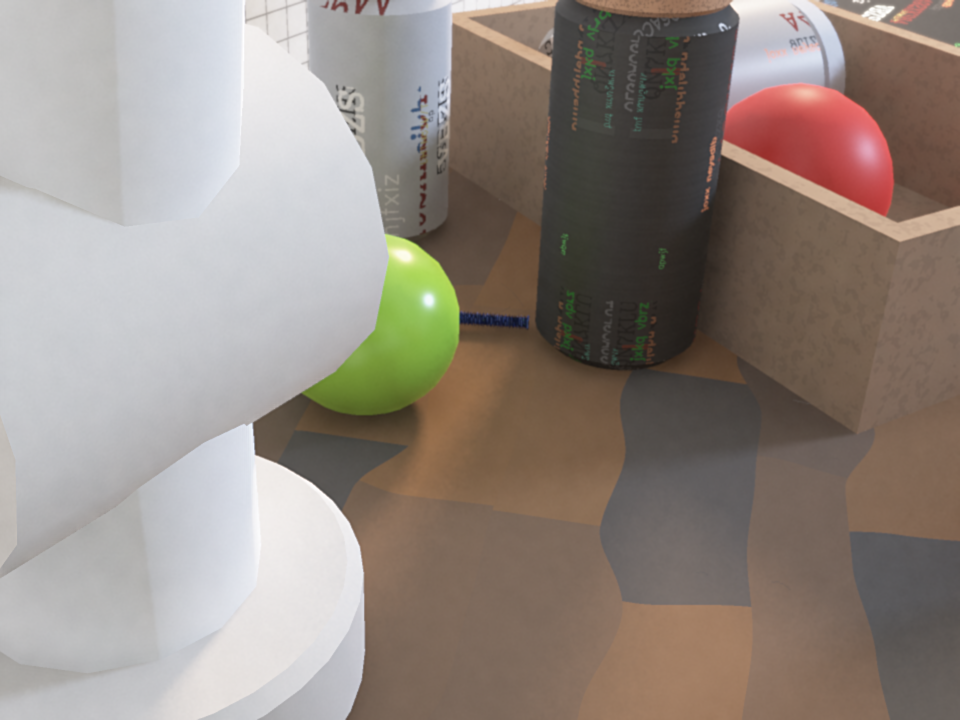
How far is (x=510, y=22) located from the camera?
2.082 feet

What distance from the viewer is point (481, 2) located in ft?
3.924

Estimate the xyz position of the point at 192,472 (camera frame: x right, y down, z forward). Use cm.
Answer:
(-6.2, 2.4, 27.1)

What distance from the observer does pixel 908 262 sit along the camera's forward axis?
41.3 cm

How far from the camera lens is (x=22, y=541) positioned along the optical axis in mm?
227

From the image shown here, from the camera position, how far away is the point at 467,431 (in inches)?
17.17

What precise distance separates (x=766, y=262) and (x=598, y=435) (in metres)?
0.093

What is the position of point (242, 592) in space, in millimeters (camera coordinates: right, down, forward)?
(-58, 57, 304)

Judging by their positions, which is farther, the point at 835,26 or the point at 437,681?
the point at 835,26

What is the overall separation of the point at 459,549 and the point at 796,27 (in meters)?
0.355

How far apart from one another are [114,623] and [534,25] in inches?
17.55

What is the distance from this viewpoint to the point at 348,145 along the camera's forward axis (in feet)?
0.905

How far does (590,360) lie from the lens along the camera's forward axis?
18.47 inches

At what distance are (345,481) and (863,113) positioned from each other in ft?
0.861

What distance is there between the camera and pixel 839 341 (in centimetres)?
43.9

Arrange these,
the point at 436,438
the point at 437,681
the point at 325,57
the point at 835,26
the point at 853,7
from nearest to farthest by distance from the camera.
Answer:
the point at 437,681
the point at 436,438
the point at 325,57
the point at 835,26
the point at 853,7

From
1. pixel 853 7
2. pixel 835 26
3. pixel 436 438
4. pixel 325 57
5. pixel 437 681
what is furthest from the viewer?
pixel 853 7

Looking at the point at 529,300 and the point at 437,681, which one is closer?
the point at 437,681

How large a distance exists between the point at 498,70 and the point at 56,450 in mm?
404

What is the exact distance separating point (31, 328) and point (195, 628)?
10.4 centimetres

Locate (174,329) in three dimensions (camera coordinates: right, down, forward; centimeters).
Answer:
(-5.8, -0.6, 23.8)

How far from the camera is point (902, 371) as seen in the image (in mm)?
440
